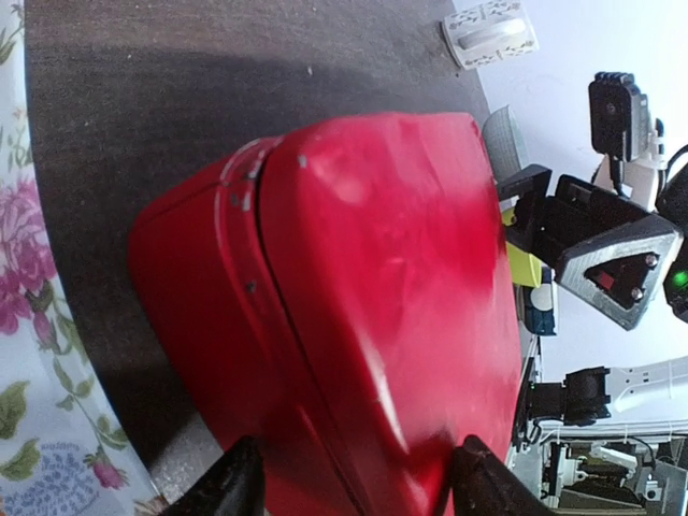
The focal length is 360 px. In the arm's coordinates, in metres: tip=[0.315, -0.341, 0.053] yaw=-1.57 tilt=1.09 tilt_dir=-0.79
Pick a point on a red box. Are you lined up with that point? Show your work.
Red box: at (320, 278)
Spot straight below the gripper: (357, 455)
Gap right in the image ≈ -0.040 m
Gap up in the image ≈ 0.042 m
Image right, in the arm's axes = (cos(yaw), sin(yaw)) = (cos(-1.57), sin(-1.57)) = (0.001, -1.000)
Image up, in the arm's axes = (-sin(yaw), cos(yaw)) = (1.000, 0.001)
Move = gap right × image right + gap up × image up = -0.040 × (0.001, -1.000) + 0.042 × (1.000, 0.001) = (0.042, 0.040) m
Target = tip + move = (0.315, -0.341) + (0.042, 0.040) = (0.357, -0.301) m
Length of the move = √(0.042² + 0.040²) = 0.058 m
Lined up (within 0.02 m)? 0.058 ≥ 0.02, so no
